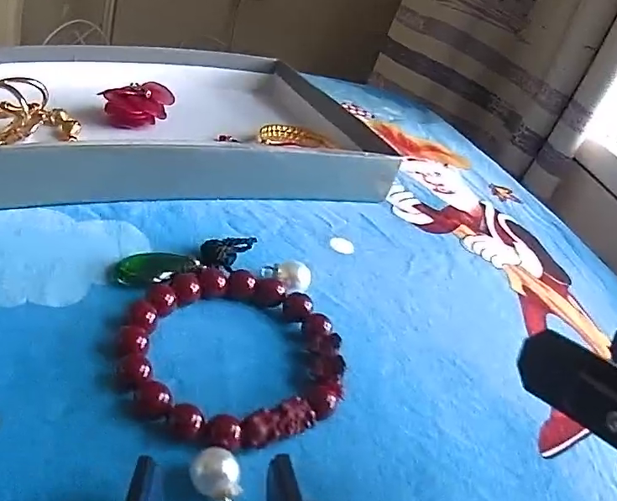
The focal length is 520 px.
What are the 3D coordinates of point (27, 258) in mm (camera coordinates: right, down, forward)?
(-107, 0, 178)

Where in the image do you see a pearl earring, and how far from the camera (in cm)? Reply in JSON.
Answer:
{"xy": [215, 472], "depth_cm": 12.4}

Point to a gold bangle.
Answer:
[293, 136]

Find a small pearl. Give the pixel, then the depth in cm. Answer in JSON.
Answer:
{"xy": [293, 274], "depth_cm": 20.5}

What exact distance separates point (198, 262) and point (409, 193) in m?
0.184

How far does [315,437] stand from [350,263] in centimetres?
10.5

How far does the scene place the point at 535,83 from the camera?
62.6cm

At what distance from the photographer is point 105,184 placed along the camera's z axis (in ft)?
0.710

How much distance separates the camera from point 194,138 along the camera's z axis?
301mm

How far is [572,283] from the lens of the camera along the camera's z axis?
0.335m

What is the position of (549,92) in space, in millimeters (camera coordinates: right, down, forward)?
(282, -190, 536)

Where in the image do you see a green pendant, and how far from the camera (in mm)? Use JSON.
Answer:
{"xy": [143, 268], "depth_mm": 185}

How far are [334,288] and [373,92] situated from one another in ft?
1.252

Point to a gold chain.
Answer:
(16,117)

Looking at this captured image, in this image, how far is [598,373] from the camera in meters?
0.117

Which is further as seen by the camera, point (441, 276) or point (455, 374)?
point (441, 276)

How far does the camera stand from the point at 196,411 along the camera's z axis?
13.8 centimetres

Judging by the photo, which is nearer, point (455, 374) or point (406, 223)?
point (455, 374)

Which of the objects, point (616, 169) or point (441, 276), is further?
point (616, 169)

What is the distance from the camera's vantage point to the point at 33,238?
18.7 cm

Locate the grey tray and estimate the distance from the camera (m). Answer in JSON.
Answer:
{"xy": [117, 185], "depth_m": 0.220}

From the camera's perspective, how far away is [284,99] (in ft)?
1.290

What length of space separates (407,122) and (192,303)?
1.217ft
